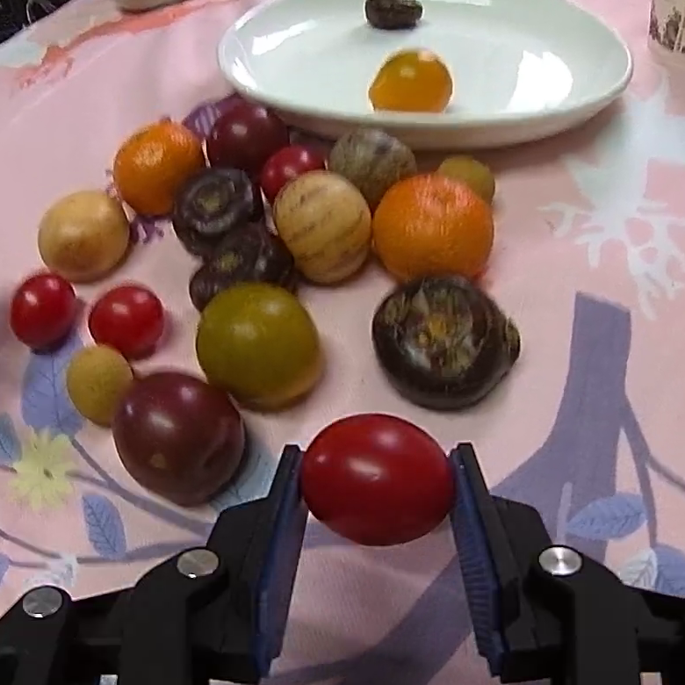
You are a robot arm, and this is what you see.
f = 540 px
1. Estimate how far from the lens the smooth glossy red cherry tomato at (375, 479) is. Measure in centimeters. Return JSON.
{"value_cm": 10}
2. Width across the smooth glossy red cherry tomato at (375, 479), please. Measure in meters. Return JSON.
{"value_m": 0.03}
